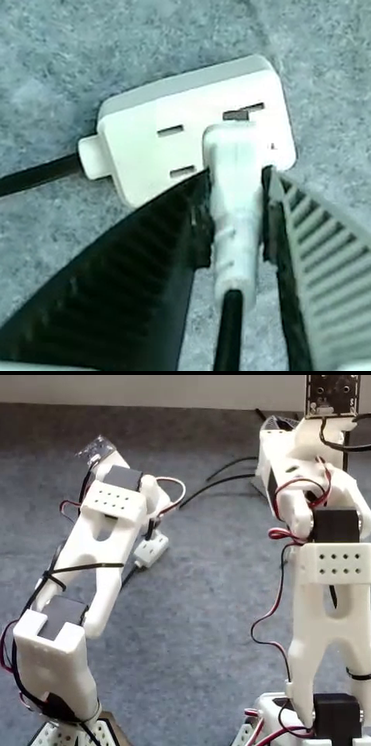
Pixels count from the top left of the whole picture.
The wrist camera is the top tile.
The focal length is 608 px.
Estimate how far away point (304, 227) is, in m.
0.111
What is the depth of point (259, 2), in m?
0.174
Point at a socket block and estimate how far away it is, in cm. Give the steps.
Location: (162, 139)
Endpoints: (80, 159), (286, 108)
Span in the image = sqrt((286 - 80)^2 + (159 - 108)^2) = 212 px
Physical span ≈ 5.8 cm
Distance from the camera = focal length * physical span / span in the image = 608 * 5.8 / 212 = 16.6 cm
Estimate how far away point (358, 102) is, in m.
0.191
